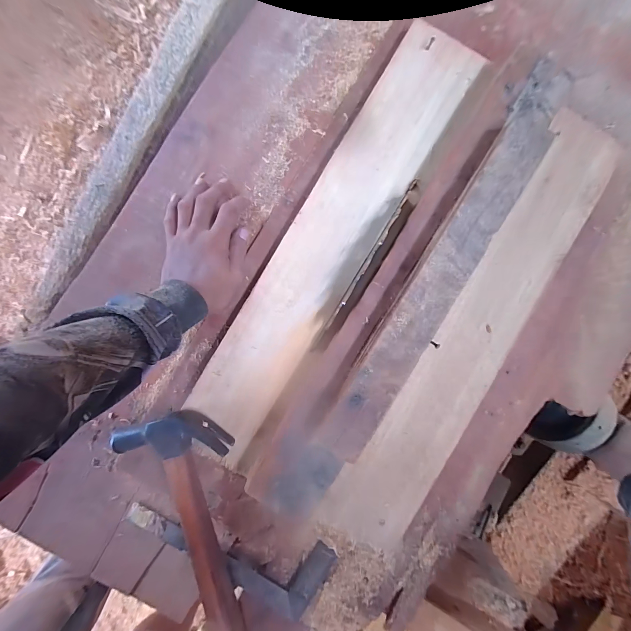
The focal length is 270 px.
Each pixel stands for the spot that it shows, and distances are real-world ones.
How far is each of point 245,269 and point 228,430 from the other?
0.19 meters

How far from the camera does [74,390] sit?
194 mm

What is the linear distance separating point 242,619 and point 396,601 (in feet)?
0.64

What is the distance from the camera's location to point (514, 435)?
34.8cm

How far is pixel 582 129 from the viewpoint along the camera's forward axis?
331 millimetres

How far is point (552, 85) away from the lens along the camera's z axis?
0.974 feet

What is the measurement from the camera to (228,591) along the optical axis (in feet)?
1.06

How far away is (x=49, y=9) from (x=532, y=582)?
6.458 feet

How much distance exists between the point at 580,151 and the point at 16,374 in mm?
590

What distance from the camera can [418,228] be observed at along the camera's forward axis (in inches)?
11.61

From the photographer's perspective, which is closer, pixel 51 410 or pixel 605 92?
pixel 51 410

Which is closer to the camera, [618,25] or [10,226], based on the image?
[618,25]

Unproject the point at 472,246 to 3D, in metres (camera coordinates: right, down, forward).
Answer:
(0.155, -0.068, 0.268)

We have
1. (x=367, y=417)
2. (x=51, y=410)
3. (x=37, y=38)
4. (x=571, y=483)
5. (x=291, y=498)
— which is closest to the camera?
(x=51, y=410)

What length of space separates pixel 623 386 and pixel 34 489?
962mm

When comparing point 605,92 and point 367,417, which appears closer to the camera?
point 367,417

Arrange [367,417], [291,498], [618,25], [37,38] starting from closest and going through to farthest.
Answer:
[367,417], [291,498], [618,25], [37,38]

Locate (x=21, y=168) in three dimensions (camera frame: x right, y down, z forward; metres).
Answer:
(-0.956, -0.479, 0.881)

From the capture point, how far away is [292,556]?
1.122ft

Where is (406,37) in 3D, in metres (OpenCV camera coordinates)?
(0.112, -0.341, 0.332)

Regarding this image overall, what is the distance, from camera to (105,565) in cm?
34.3

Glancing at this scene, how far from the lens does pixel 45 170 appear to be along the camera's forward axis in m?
0.89

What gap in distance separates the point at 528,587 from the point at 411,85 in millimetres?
935
